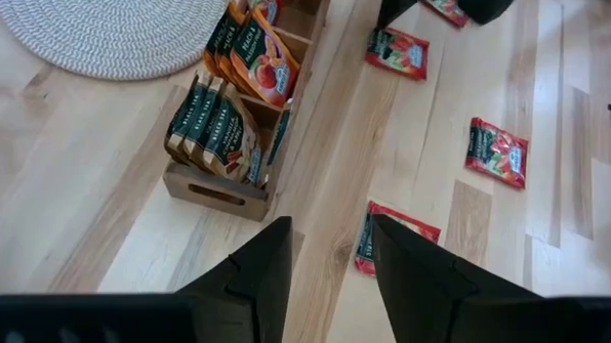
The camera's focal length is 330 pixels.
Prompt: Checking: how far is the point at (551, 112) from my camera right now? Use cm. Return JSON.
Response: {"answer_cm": 42.1}

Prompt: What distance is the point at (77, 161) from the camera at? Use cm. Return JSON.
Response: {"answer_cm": 26.1}

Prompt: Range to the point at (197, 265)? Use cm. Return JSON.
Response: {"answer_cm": 25.7}

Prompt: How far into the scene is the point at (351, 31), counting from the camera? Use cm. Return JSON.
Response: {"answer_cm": 38.2}

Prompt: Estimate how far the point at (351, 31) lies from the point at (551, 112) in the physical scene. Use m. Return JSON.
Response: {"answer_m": 0.277}

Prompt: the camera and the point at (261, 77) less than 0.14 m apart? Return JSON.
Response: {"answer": false}

